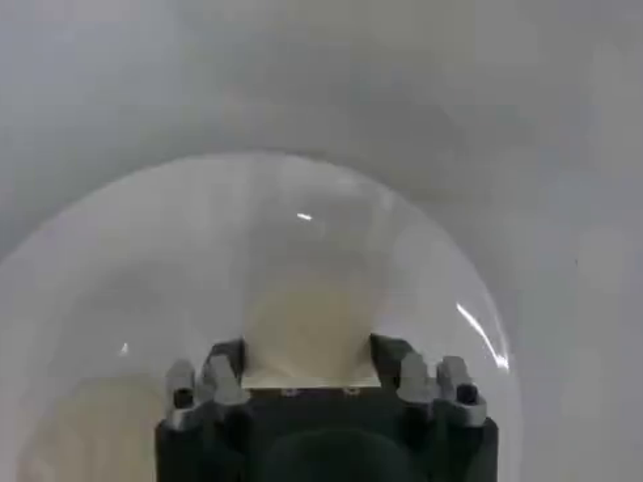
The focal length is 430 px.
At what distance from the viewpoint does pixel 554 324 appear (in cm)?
28.4

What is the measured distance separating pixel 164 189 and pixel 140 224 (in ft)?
0.068

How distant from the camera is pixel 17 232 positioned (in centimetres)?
19.8

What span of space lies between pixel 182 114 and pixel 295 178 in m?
0.070

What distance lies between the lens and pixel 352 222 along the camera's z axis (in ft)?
0.726

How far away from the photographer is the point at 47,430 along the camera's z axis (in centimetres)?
19.7

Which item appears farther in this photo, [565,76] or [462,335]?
[565,76]

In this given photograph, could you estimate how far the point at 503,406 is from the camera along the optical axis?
0.835ft

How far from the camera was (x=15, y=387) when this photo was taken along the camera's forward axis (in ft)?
0.617

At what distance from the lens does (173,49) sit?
0.707 feet

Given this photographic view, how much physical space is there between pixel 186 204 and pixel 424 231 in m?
0.121

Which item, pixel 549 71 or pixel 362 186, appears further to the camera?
pixel 549 71

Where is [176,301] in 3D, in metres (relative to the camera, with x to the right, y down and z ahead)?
(-0.074, 0.031, 0.212)

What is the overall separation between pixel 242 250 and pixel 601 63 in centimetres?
26.0

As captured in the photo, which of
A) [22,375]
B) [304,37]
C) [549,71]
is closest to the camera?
[22,375]

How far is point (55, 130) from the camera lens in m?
0.201

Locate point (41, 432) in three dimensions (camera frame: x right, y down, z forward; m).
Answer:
(-0.137, 0.094, 0.196)

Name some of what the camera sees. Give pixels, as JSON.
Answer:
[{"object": "bun", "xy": [307, 321]}]
